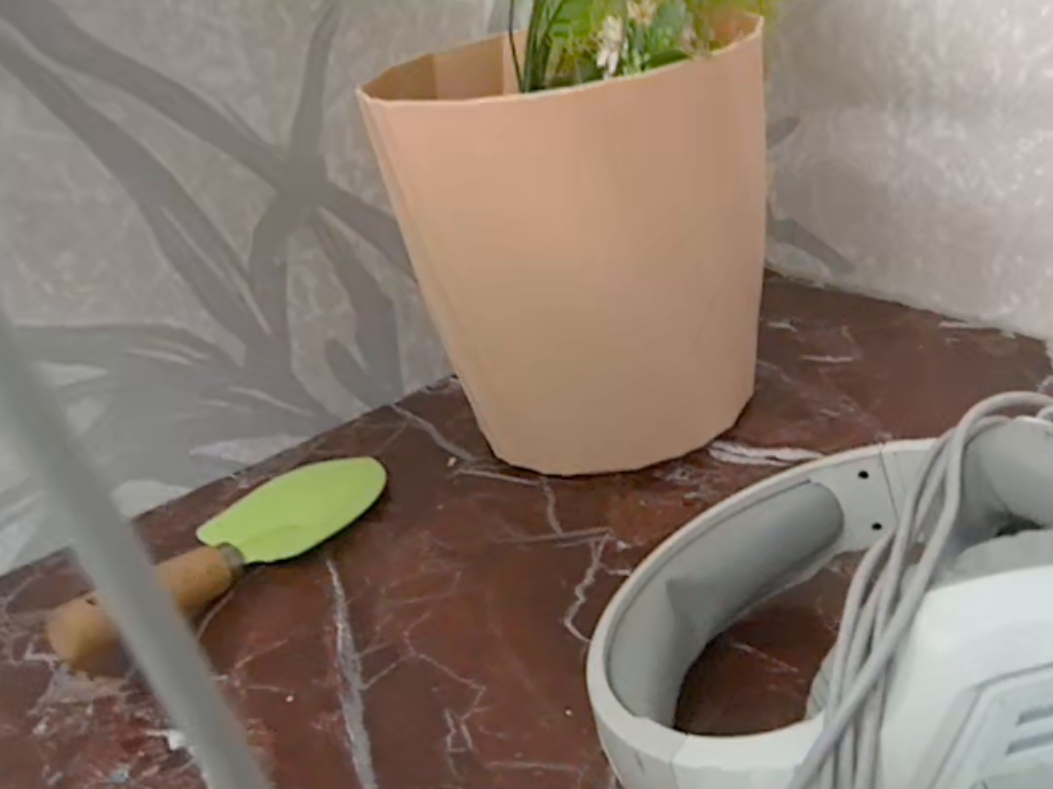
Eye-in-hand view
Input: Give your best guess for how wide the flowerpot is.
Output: Roughly 166 millimetres.
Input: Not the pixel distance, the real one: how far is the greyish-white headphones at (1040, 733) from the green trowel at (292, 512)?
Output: I get 406 millimetres.
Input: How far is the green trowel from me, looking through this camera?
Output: Around 553 millimetres.
